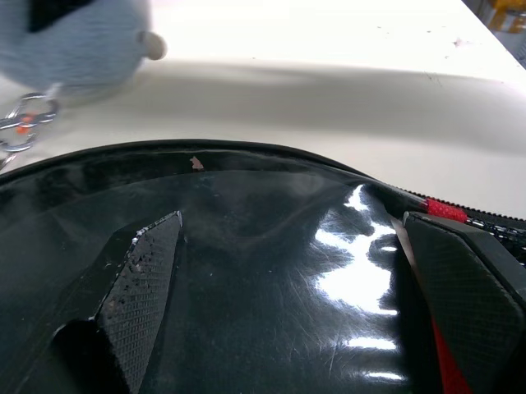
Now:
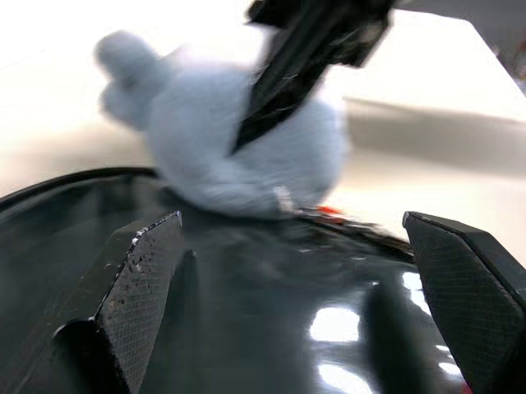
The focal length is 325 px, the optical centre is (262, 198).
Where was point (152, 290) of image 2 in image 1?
on the gripper
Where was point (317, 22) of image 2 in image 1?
out of view
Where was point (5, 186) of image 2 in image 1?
out of view
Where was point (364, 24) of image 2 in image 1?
out of view
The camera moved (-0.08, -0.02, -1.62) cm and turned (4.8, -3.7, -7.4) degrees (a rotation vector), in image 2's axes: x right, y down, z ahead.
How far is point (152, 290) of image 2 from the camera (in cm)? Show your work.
In image 1: it moves with the camera, so can't triangulate
Depth ≈ 7.7 cm
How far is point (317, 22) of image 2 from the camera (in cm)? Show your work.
In image 1: out of view, so can't triangulate
Depth ≈ 11.9 cm
